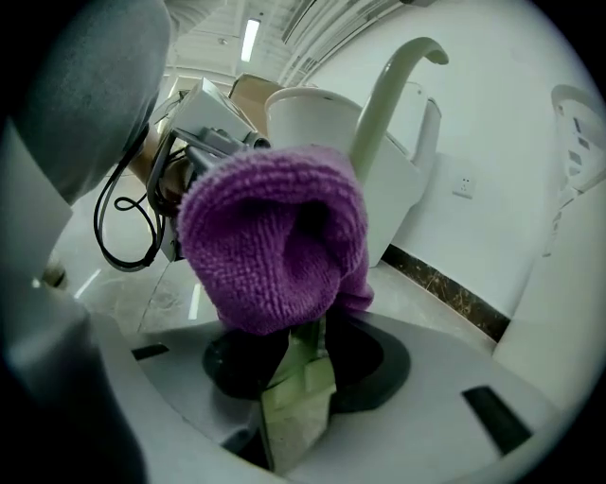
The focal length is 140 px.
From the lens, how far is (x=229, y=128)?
0.087m

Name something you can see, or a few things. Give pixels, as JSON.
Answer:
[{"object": "bunched cloth", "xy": [276, 240]}]

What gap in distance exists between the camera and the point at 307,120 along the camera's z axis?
240 millimetres

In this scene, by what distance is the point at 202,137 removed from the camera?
0.074m

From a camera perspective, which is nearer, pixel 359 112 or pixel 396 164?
pixel 359 112

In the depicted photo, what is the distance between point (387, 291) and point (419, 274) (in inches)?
10.05

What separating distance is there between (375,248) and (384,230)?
7.2 cm

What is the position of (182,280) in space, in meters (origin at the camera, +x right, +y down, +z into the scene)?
(-0.223, 0.079, 0.207)

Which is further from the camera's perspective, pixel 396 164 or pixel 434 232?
pixel 434 232

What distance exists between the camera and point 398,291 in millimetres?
404

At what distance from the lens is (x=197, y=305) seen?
0.582 feet

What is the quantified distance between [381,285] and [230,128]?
51.2 cm

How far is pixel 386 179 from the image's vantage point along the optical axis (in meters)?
0.343

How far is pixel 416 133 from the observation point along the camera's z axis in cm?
32.9

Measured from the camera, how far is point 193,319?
15.3 centimetres

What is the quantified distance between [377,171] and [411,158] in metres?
0.169

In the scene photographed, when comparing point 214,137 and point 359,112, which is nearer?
point 214,137

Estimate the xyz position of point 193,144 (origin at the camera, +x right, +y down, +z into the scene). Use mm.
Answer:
(-74, -62, 70)
